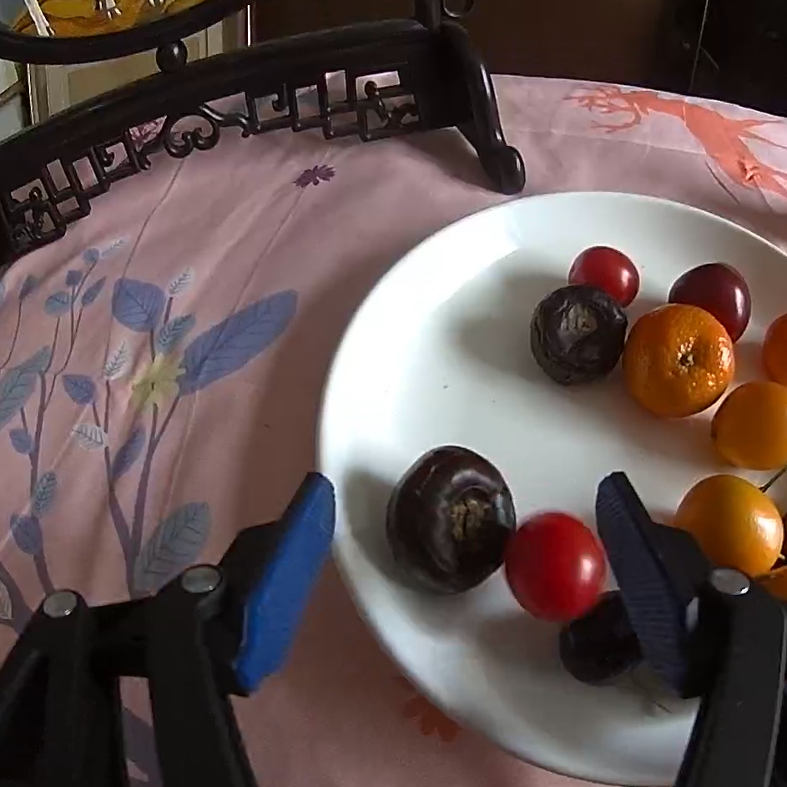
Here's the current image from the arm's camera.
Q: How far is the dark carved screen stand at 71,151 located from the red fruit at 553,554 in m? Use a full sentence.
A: A string stretched from the dark carved screen stand at 71,151 to the red fruit at 553,554 would measure 0.335m.
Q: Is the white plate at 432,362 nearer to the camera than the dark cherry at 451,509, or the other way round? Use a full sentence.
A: Between the dark cherry at 451,509 and the white plate at 432,362, the lens is nearest to the dark cherry.
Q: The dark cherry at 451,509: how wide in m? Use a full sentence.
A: Measured across, the dark cherry at 451,509 comes to 0.041m.
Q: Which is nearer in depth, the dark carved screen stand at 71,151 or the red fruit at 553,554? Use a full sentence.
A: In the depth comparison of the dark carved screen stand at 71,151 and the red fruit at 553,554, the closer one is the red fruit.
